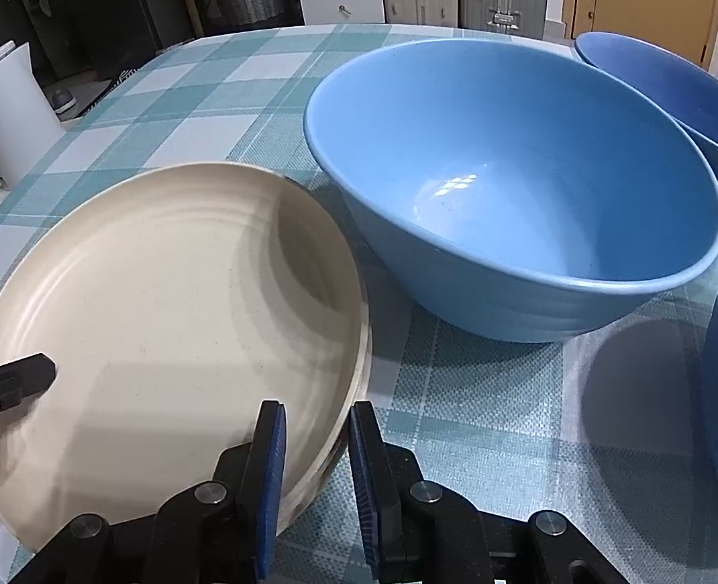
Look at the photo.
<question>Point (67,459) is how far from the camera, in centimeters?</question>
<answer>13.8 cm</answer>
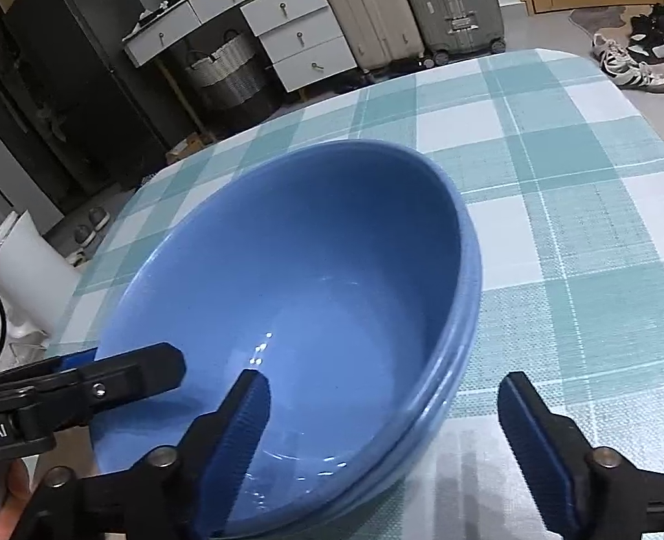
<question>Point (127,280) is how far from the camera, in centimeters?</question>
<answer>47.0 cm</answer>
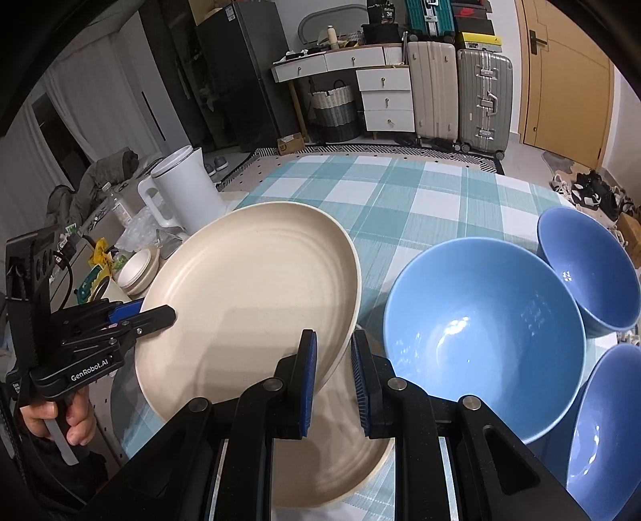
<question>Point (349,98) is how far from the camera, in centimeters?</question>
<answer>156.6 cm</answer>
